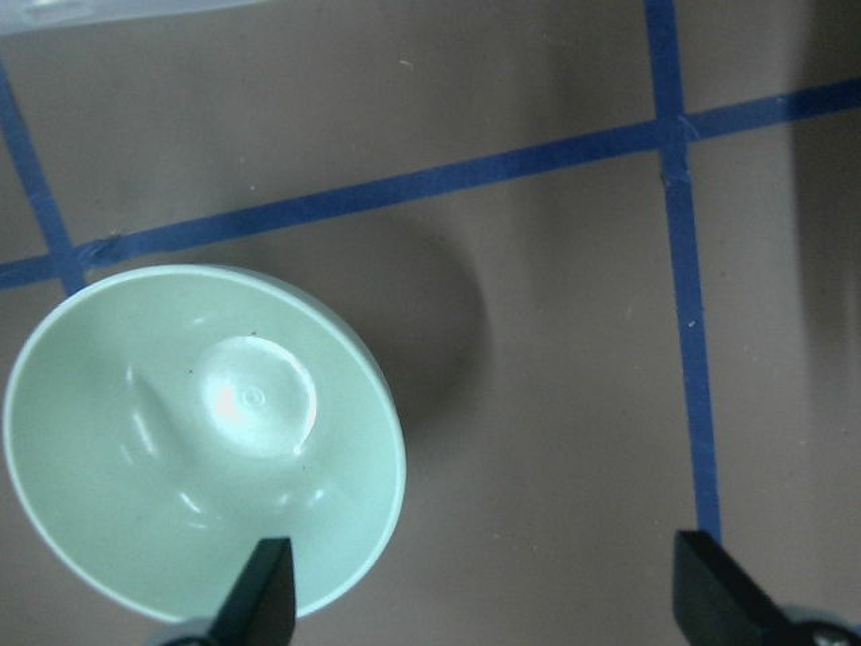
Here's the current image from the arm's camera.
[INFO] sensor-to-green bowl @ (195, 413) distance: 25.7 cm.
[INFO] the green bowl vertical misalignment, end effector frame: 1.1 cm up.
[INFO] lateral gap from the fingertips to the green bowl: 11.0 cm left.
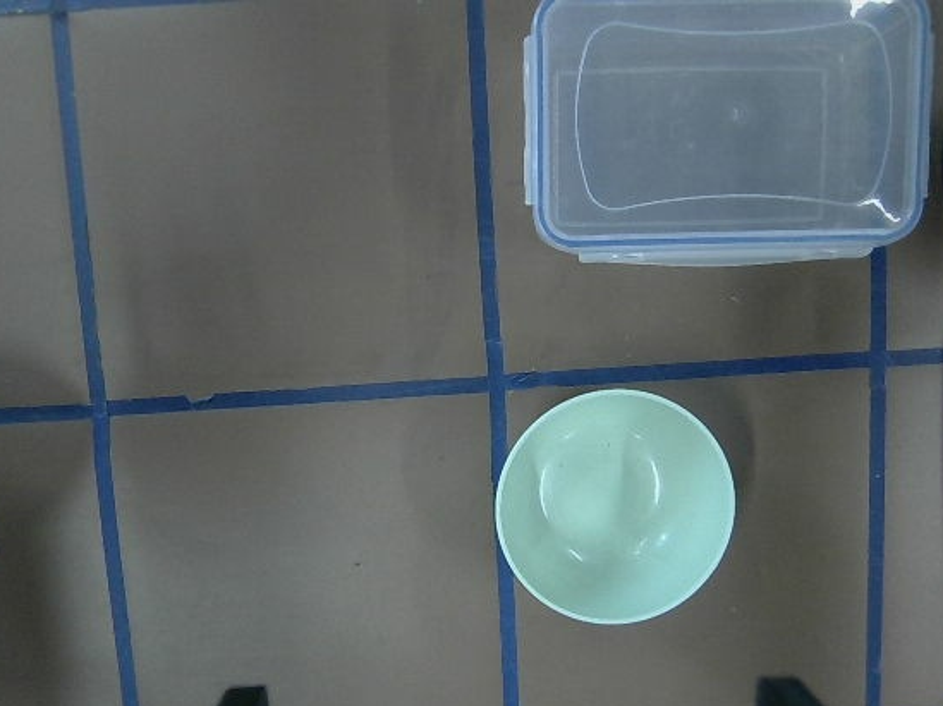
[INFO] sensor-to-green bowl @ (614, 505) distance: 49.4 cm.
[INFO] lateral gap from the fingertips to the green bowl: 8.8 cm right.
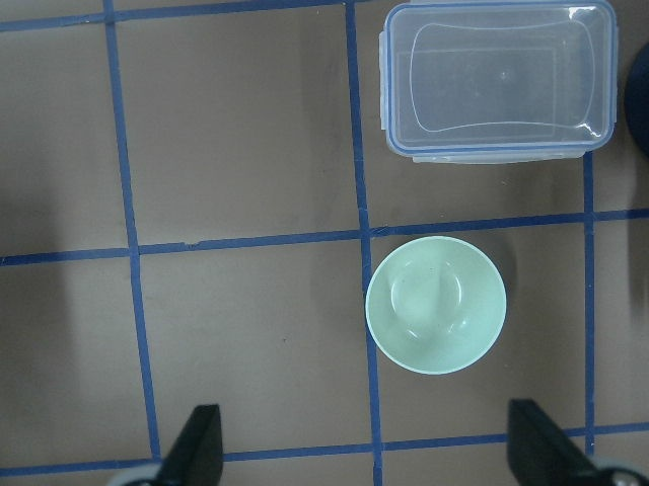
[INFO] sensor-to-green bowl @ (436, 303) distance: 49.6 cm.
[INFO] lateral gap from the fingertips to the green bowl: 10.1 cm right.
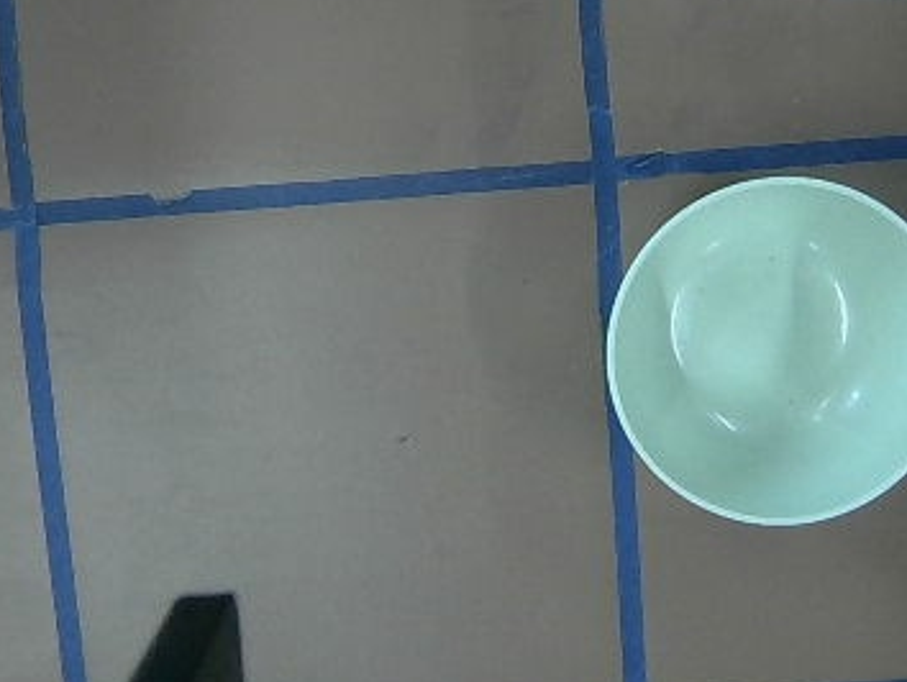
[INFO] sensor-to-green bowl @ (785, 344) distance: 49.8 cm.
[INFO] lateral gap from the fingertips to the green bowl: 10.1 cm right.
